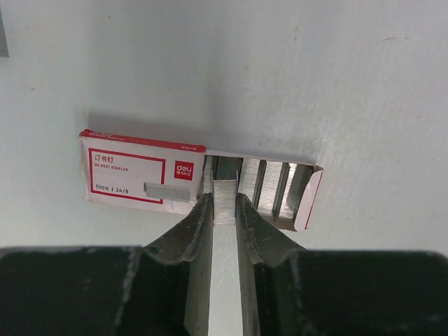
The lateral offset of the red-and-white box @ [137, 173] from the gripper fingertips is 48 millimetres left.
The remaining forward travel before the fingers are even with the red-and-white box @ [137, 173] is 12 millimetres.
